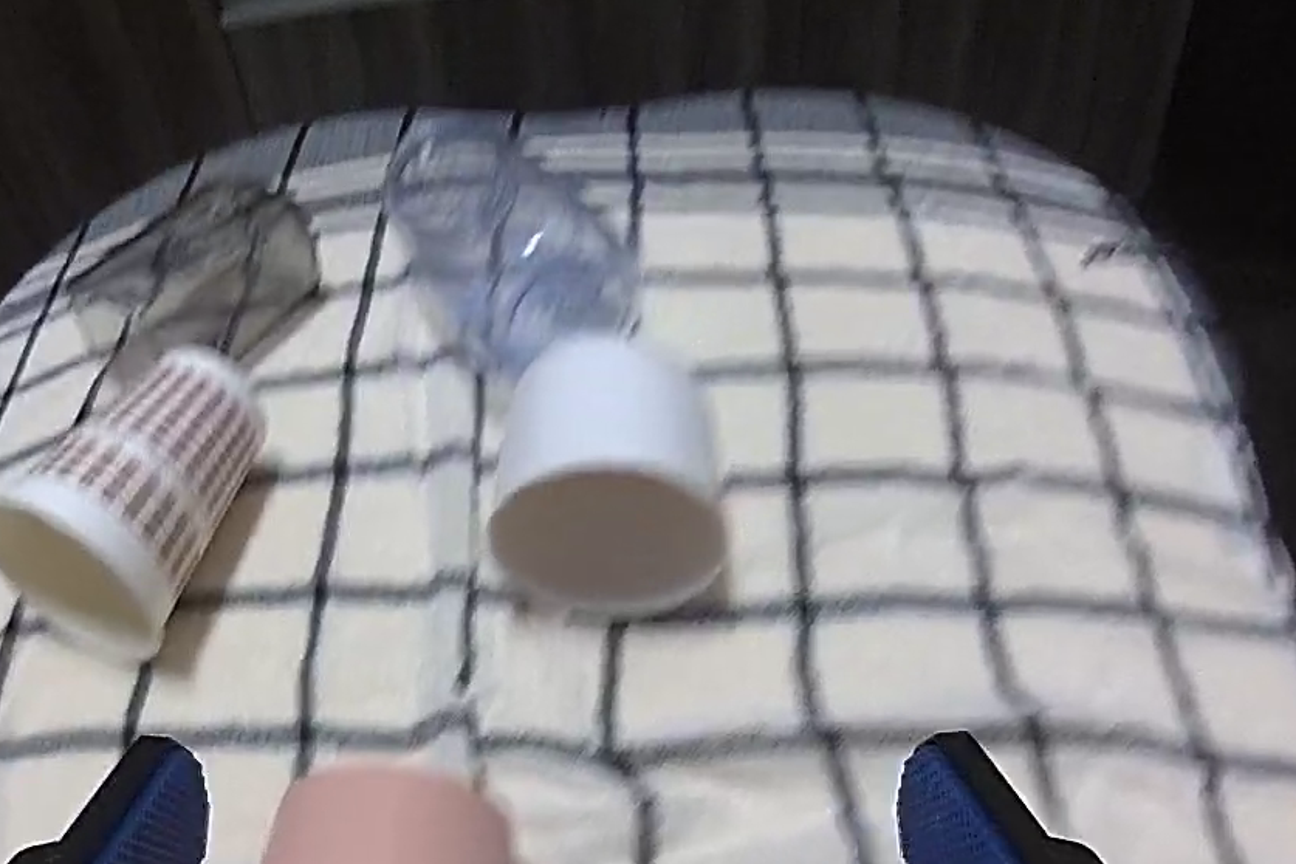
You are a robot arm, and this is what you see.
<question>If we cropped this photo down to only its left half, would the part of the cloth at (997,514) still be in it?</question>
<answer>no</answer>
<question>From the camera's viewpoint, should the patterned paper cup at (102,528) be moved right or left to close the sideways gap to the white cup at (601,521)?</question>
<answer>right</answer>
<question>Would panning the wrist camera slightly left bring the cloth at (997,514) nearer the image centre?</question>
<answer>no</answer>
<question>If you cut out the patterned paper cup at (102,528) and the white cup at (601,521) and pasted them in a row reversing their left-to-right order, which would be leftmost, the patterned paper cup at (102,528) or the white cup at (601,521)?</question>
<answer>the white cup</answer>
